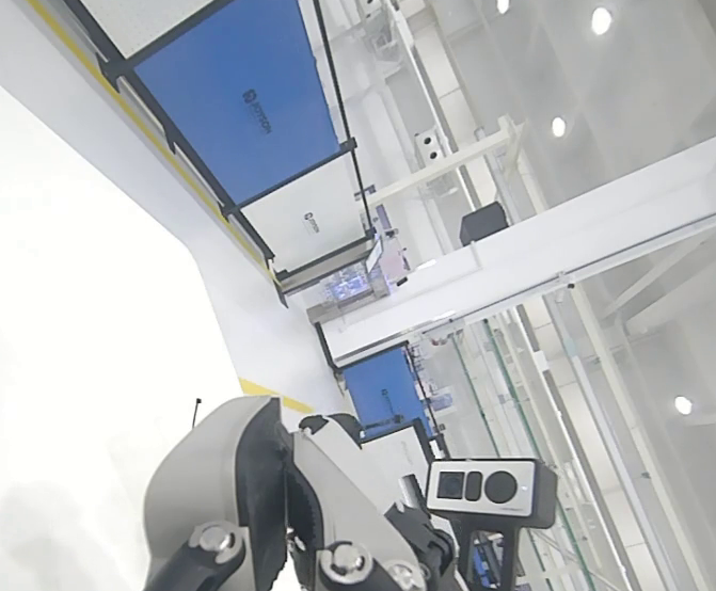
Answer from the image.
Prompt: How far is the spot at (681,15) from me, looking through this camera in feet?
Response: ~11.6 ft

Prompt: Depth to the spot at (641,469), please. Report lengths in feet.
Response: ~14.0 ft

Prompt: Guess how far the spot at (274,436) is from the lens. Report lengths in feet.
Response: ~0.4 ft

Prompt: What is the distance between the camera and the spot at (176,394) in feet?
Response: ~1.5 ft

